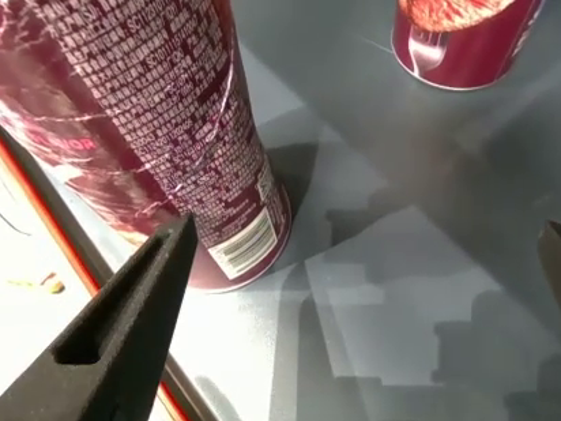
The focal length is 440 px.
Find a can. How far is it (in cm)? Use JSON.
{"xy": [456, 36], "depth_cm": 20.3}
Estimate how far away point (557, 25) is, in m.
0.25
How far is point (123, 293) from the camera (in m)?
0.09
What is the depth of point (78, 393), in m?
0.07
